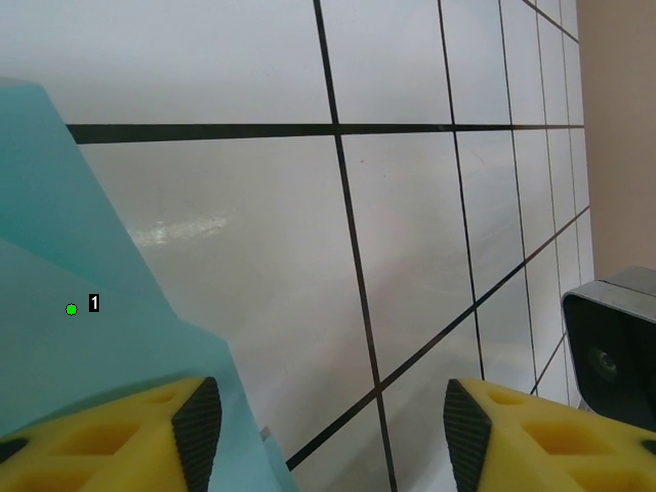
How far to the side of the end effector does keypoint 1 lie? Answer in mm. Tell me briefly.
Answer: About 52 mm left, I think.
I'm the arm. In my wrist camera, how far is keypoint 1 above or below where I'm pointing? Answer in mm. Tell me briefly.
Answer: 26 mm up relative to the gripper axis.
